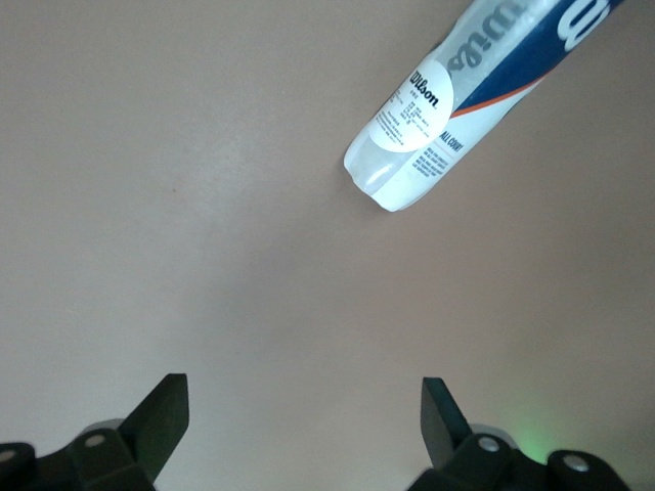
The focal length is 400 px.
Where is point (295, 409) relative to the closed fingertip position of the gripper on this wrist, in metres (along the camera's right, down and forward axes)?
(-0.039, 0.159, 0.383)

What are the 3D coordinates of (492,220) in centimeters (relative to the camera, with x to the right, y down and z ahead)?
(15.9, -2.9, 38.8)

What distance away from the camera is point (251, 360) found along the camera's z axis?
1.667 feet

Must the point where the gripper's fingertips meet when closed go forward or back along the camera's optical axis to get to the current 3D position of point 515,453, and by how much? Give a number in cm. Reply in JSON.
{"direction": "back", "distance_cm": 6.1}

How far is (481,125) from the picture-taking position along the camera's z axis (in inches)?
11.03

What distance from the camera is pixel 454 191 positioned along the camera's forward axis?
1.237 feet

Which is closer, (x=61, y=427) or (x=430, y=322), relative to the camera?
(x=430, y=322)

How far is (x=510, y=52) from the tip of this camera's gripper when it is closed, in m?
0.243

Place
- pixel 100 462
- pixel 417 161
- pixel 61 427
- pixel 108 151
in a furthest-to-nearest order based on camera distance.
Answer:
1. pixel 61 427
2. pixel 108 151
3. pixel 417 161
4. pixel 100 462

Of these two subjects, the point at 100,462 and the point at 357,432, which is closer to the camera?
the point at 100,462

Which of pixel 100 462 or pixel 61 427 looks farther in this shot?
pixel 61 427

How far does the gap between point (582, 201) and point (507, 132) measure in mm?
103

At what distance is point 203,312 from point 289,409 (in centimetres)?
18.9

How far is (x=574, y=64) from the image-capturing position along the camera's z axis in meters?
0.317

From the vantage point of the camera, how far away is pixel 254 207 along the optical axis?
402 millimetres

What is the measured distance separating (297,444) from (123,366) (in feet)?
0.888

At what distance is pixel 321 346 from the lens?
0.485 metres

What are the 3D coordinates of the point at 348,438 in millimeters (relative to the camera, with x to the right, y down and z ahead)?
(26, 272, 569)

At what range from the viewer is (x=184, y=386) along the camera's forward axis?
5.97 inches

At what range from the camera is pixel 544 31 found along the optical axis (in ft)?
0.805

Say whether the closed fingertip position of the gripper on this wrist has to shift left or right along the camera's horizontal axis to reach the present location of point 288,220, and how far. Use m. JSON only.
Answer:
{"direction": "left", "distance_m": 0.033}

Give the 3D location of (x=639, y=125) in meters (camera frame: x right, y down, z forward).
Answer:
(0.262, -0.106, 0.334)

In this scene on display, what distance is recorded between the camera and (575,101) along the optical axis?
1.083 ft

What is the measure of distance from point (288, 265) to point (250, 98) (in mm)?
174

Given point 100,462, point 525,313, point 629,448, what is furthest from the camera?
point 629,448

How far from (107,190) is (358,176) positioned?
0.881 ft

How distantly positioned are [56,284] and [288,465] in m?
0.420
